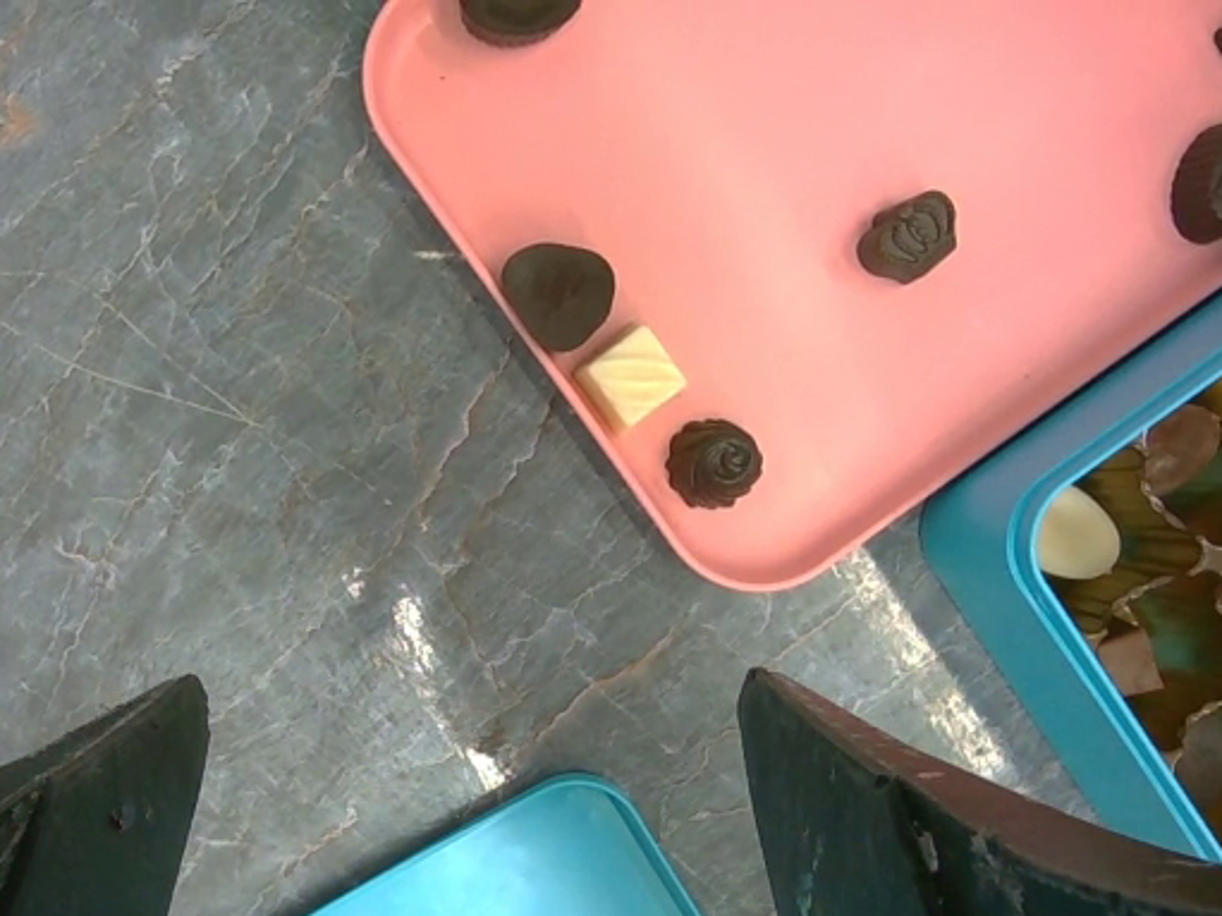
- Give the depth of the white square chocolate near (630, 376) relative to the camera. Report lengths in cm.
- 29 centimetres
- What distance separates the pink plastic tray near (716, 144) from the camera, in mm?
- 293 millimetres
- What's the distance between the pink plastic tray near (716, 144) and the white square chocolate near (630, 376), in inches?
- 3 inches
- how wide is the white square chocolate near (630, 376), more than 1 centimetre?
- yes
